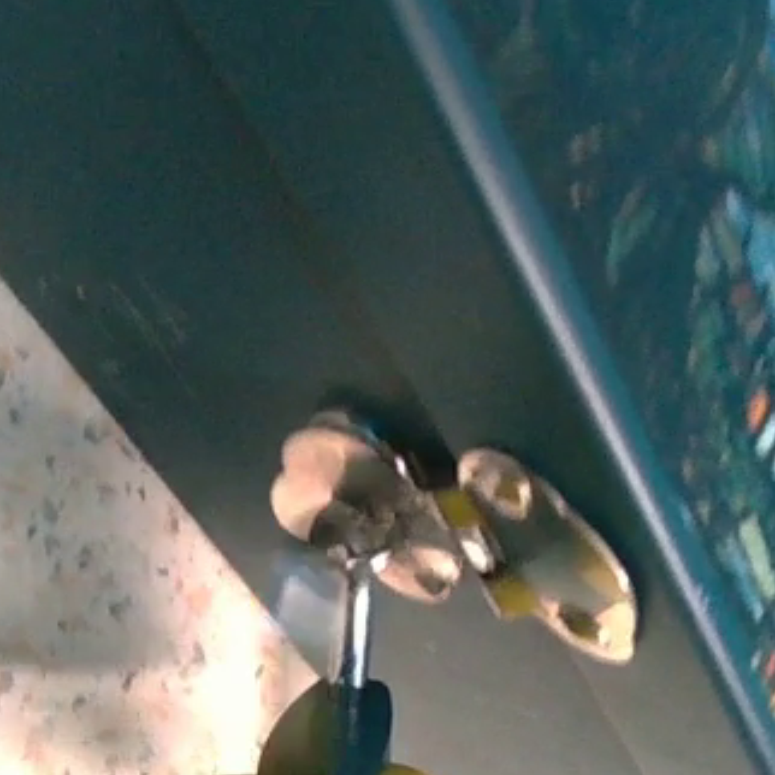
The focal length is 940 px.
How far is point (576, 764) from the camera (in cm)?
10.4
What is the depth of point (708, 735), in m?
0.076
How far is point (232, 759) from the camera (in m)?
0.134
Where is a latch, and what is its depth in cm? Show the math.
Location: (350, 497)
Edge pixels: (281, 467), (629, 582)
Size in pixels = √((629 - 281)² + (582 - 467)²) = 367 px
Physical size ≈ 3.0 cm
Distance from the camera = focal length · physical size / size in pixels = 940 · 3.0 / 367 = 7.7 cm
